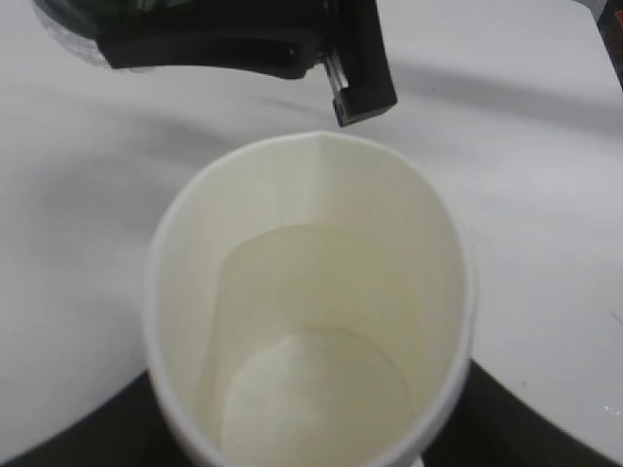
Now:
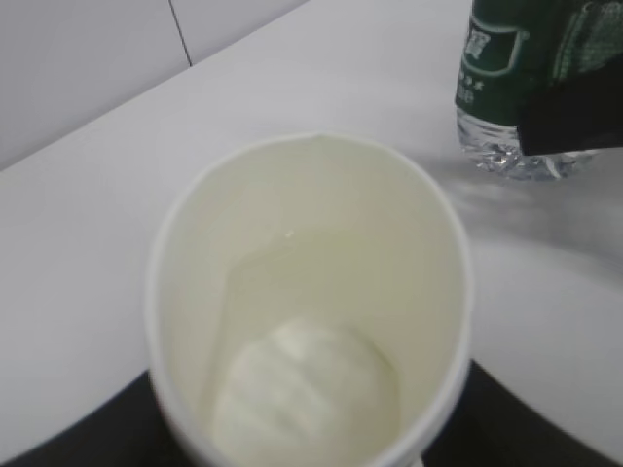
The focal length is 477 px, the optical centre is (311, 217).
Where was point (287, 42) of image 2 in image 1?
out of view
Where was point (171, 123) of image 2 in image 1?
out of view
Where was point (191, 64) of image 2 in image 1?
out of view
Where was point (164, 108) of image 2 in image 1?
out of view
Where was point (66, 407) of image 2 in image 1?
out of view
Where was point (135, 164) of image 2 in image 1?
out of view
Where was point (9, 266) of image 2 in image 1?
out of view
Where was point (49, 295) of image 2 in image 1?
out of view
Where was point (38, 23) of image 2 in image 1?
out of view
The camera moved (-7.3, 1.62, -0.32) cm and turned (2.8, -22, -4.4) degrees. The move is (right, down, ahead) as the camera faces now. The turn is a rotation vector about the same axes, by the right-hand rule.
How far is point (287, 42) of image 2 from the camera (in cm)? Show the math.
In image 1: out of view, so can't triangulate
Estimated depth ≈ 51.1 cm
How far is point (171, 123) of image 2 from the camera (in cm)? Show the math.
In image 1: out of view, so can't triangulate
Estimated depth ≈ 39.3 cm
